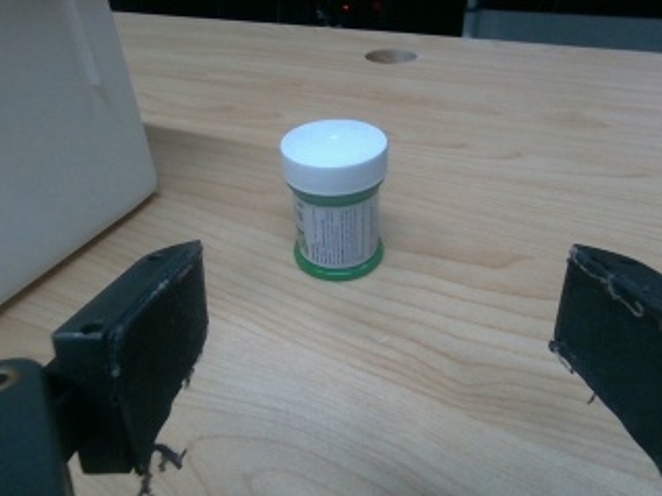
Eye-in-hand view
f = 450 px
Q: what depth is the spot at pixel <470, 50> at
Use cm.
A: Roughly 43.4 cm from the viewpoint.
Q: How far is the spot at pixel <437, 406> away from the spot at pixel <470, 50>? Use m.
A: Somewhere around 0.394 m.
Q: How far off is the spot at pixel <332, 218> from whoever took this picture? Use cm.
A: The camera is 17.0 cm from the spot at pixel <332, 218>.
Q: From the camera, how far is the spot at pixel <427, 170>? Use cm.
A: 25.7 cm from the camera.
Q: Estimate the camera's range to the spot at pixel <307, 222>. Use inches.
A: Estimated at 6.9 in.
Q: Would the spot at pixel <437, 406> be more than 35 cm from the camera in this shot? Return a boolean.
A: False
